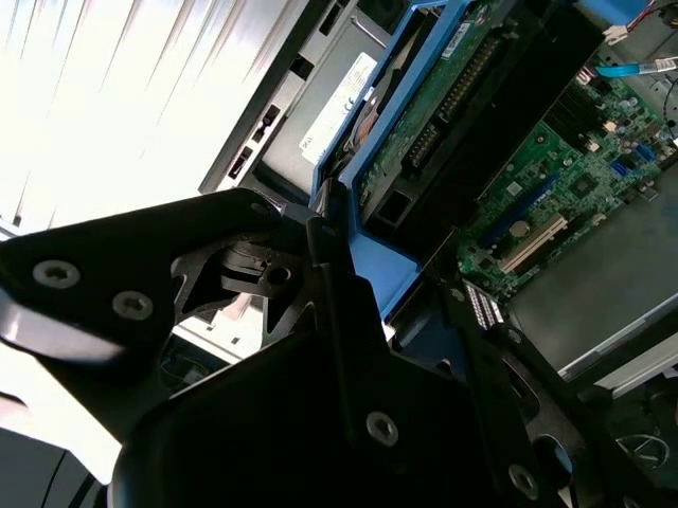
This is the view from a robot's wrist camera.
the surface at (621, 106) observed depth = 38.1 centimeters
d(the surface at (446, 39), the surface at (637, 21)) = 33.7 centimeters
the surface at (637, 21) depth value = 35.3 centimeters
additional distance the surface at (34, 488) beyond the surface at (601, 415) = 39.6 centimeters
